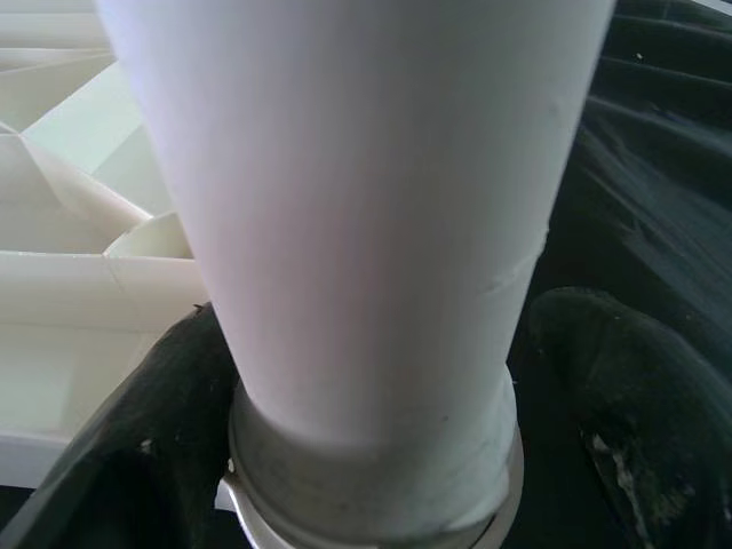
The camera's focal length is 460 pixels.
The scene depth at pixel [639, 490] is 0.062 m.
The distance from the camera to pixel [267, 442] is 0.066 m.
In camera coordinates, the leg at [366, 207] has a depth of 0.047 m.
